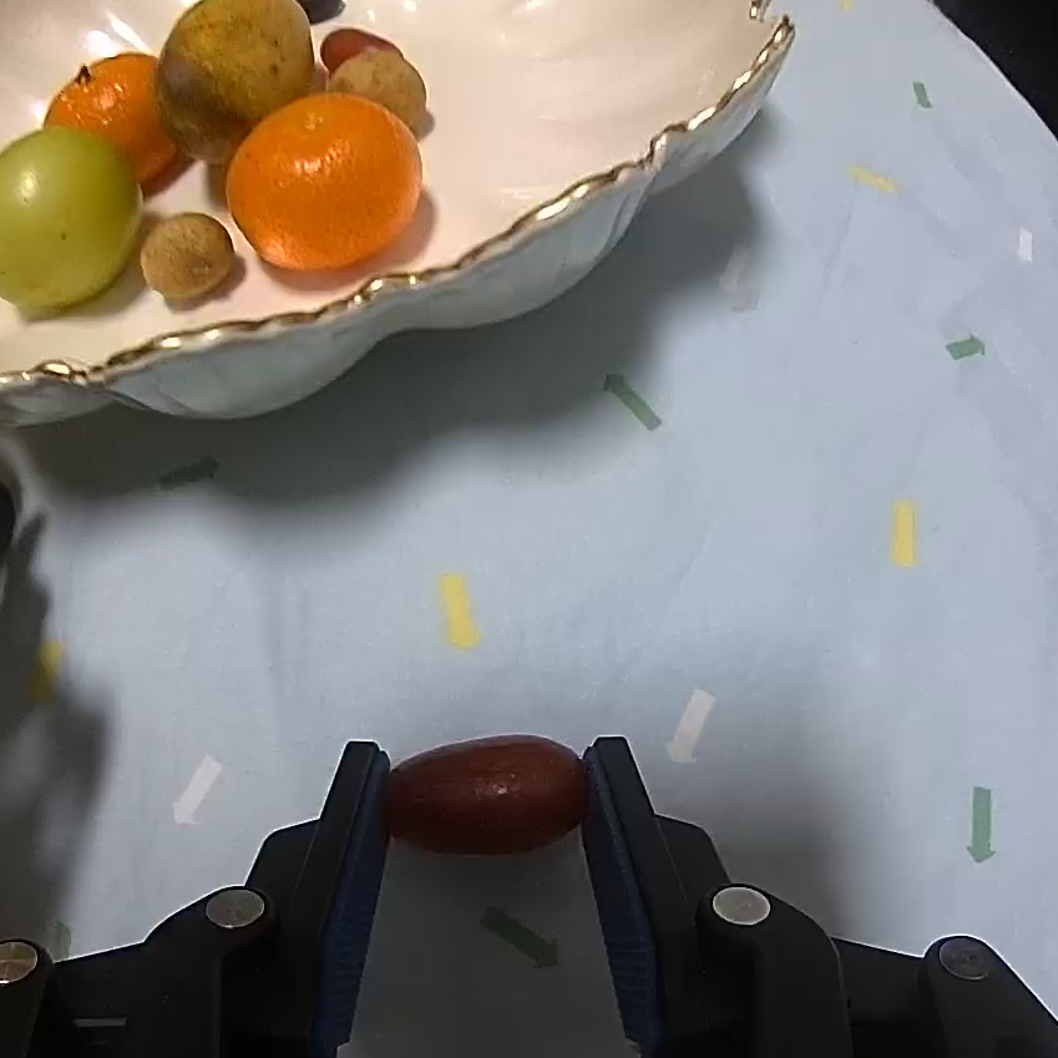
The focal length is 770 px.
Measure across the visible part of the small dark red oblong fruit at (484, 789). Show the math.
Real size ≈ 1.8 cm
Opposite edges: (479, 741), (491, 854)
Size in the image = √((491 − 479)² + (854 − 741)²) = 114 px
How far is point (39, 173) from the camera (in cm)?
14.3
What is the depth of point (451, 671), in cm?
14.6
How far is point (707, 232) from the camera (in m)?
0.179
